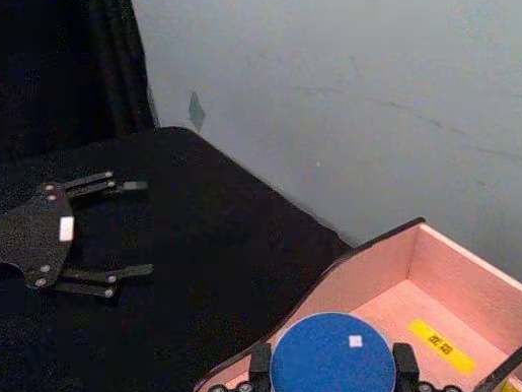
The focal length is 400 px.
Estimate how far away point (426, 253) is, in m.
0.294
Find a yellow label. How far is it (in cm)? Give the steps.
Location: (443, 347)
Endpoints: (412, 321), (472, 371)
Apparent size = √((472 - 412)² + (371 - 321)²) = 78 px
Physical size ≈ 5.0 cm
Distance = focal length × physical size / apparent size = 400 × 5.0 / 78 = 25.6 cm
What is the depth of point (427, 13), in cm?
30.7
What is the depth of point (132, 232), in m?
0.503
